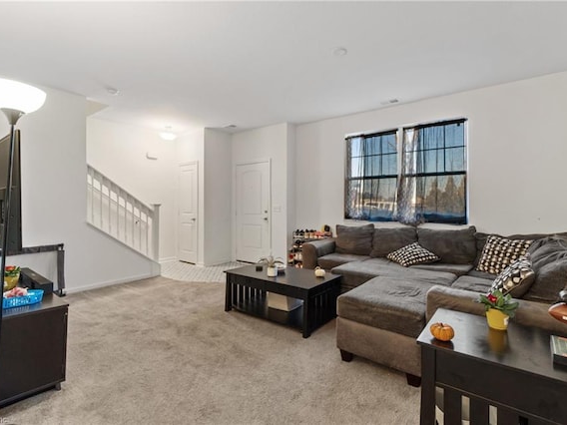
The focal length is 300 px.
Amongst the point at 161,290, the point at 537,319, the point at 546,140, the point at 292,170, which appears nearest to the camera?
the point at 537,319

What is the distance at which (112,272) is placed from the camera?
4301 millimetres

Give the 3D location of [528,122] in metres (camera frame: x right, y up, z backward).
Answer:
(2.78, 1.02, -3.28)

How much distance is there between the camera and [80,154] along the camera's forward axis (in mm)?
4020

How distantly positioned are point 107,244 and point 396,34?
14.2 ft

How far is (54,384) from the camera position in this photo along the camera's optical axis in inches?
73.6

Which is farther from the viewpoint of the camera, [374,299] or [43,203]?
[43,203]

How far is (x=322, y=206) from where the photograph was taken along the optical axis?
16.4 feet

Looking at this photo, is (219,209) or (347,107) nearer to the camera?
(347,107)

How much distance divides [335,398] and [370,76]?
3079 millimetres

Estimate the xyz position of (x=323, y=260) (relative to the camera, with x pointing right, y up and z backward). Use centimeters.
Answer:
(52, -62, -381)

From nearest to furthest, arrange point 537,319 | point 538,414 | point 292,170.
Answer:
point 538,414 < point 537,319 < point 292,170

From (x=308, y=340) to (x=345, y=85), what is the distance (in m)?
2.84

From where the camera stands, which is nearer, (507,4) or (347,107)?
(507,4)

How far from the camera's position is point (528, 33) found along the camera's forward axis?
2387 mm

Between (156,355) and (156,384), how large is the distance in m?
0.40

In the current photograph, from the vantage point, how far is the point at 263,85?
356 cm

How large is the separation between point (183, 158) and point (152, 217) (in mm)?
1548

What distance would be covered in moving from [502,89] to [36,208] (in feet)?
18.7

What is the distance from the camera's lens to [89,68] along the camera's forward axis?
315 centimetres

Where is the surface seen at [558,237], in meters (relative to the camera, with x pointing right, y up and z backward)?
(2.54, -0.23, -2.67)

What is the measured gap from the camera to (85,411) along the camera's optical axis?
1689 mm

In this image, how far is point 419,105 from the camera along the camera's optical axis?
4013mm
